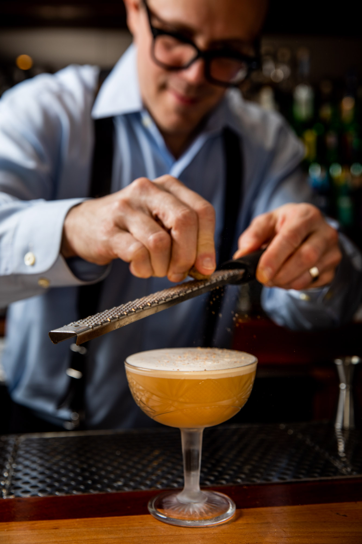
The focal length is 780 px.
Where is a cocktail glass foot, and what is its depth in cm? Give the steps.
Pixel: (192, 510)
Opposite edges: (148, 507), (234, 509)
Apparent size = sqrt((234 - 148)^2 + (509 - 507)^2) = 86 px
Actual size ≈ 6.6 cm
Distance from the camera = focal length * actual size / apparent size = 780 * 6.6 / 86 = 59.9 cm
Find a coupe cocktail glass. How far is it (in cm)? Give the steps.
Pixel: (192, 411)
Opposite edges: (190, 347), (192, 525)
Apparent size = sqrt((192 - 190)^2 + (525 - 347)^2) = 178 px
Actual size ≈ 13.8 cm
Distance from the camera = focal length * actual size / apparent size = 780 * 13.8 / 178 = 60.5 cm
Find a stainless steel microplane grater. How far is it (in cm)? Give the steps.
Pixel: (156, 301)
Opposite edges: (52, 340), (261, 254)
Apparent size = sqrt((261 - 52)^2 + (340 - 254)^2) = 226 px
Actual size ≈ 17.2 cm
Distance from the camera = focal length * actual size / apparent size = 780 * 17.2 / 226 = 59.4 cm
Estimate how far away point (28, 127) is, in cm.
91.9
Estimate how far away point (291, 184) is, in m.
1.06
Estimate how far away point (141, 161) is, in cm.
98.9
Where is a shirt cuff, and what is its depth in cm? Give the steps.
Pixel: (39, 236)
Opposite edges: (19, 274), (58, 200)
Apparent size = sqrt((58 - 19)^2 + (274 - 200)^2) = 84 px
Actual size ≈ 8.1 cm
Distance from the camera = focal length * actual size / apparent size = 780 * 8.1 / 84 = 75.2 cm
